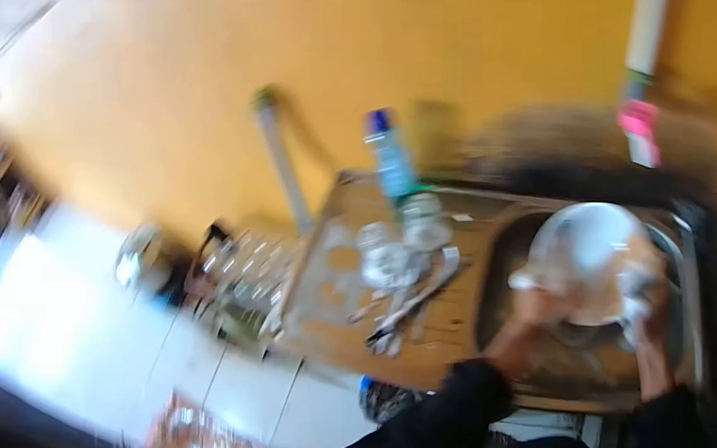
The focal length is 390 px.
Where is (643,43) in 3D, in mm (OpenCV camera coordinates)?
(349, -224, 347)

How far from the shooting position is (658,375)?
0.321 metres

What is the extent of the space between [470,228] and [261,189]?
0.744 m

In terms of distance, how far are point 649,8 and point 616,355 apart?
562mm

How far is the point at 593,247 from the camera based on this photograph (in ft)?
1.413

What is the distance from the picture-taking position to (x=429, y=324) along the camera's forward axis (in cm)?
58.6

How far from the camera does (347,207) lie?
0.781 meters

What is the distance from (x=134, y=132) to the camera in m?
1.184

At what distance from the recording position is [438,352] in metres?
0.547

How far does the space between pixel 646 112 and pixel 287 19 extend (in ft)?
1.827

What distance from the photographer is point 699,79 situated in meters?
0.340

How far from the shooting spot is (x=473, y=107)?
1.832 ft

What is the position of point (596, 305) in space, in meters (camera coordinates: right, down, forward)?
(0.302, 0.115, 0.427)

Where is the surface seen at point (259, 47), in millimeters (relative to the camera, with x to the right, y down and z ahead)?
(-194, -315, 644)

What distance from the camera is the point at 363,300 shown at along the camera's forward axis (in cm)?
65.7
